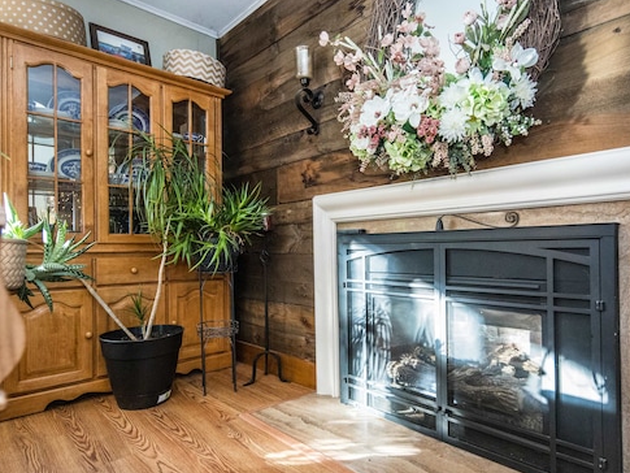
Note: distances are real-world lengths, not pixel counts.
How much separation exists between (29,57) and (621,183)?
104 inches

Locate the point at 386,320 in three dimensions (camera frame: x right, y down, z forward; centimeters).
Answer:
(34, 39, 193)

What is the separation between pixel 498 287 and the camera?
58.0 inches

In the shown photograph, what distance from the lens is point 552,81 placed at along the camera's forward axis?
1.35 meters

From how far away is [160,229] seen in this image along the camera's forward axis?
7.67ft

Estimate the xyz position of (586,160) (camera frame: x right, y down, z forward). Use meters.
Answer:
(0.85, -0.24, 1.23)

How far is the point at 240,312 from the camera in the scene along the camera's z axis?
2955 millimetres

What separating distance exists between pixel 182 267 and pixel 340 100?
1.39 meters

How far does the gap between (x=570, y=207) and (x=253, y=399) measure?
5.73 ft

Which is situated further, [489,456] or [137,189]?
[137,189]

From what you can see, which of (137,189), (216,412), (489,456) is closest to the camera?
(489,456)

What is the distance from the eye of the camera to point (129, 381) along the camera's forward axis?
213 cm

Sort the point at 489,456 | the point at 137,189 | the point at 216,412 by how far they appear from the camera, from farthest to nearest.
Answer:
the point at 137,189
the point at 216,412
the point at 489,456

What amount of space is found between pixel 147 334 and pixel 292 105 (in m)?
1.48

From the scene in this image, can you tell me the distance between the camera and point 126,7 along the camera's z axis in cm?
282

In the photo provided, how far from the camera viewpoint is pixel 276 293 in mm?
2618

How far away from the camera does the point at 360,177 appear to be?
2.02m

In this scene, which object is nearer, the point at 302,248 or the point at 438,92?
the point at 438,92

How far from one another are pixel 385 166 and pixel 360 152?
0.45 feet

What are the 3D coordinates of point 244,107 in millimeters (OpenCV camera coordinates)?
(-467, -879, 2908)

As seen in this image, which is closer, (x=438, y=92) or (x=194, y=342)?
(x=438, y=92)

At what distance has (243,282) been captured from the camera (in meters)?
2.93

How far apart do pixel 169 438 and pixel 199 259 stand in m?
0.98
